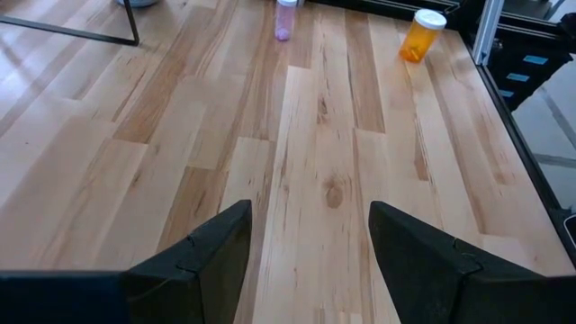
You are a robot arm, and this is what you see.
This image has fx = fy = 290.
Find the distance between the table at (333, 117) and the camera. Answer in meters. Round it. Use a full sentence.

The camera is separated from the table at (333, 117) by 0.37m.

What is the distance between the table at (333, 117) and the surface at (440, 242), measured point to point in meters? Round it. Use a full sentence.

As the crow flies, the table at (333, 117) to the surface at (440, 242) is 0.31m.

Camera-wise, the surface at (22, 114) or the surface at (440, 242), which is closer? Use a full sentence.

Checking the surface at (22, 114) against the surface at (440, 242), the one with less depth is the surface at (440, 242).

Report the depth value at the surface at (158, 67). Answer in meters. Round it. Use a full sentence.

The surface at (158, 67) appears at a camera distance of 0.38m.

Quick one: depth of the surface at (537, 189) in meters? Round it. Use a full sentence.

As far as I can tell, the surface at (537, 189) is 0.35m from the camera.

